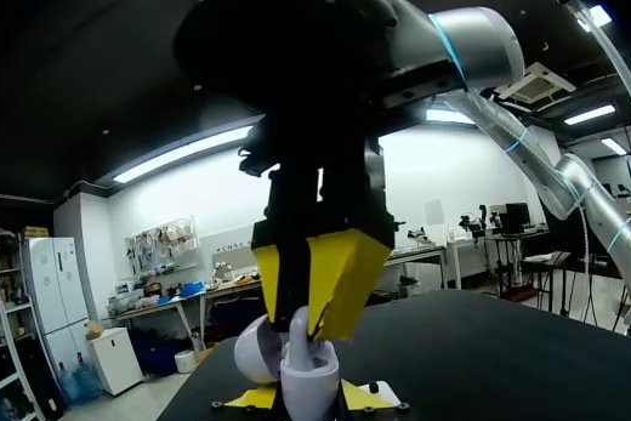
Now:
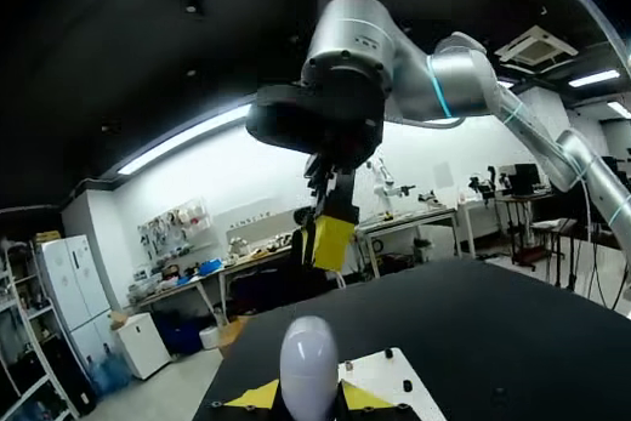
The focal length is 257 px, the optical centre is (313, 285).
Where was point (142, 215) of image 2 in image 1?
[131, 227]
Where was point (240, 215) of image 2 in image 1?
[228, 239]
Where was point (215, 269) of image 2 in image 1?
[197, 292]
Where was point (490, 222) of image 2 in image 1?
[478, 262]
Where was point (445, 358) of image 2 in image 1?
[442, 392]
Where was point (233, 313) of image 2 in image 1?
[211, 339]
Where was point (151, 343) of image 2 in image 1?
[124, 360]
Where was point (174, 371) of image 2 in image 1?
[145, 391]
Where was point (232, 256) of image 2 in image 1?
[215, 280]
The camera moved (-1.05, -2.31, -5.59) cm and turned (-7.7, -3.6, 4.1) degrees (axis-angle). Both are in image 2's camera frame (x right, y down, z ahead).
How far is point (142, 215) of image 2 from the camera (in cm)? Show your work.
In image 1: (131, 227)
Lens distortion: too large to triangulate
Estimated depth: about 300.8 cm
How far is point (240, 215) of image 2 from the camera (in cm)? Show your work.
In image 1: (228, 239)
Lens distortion: small
Corrected for the turn = (228, 239) rotated by (7.7, 3.6, -4.1) degrees = (239, 209)
Shift in y = 209 - 215 = -6 px, too small to triangulate
Estimated depth: about 304.9 cm
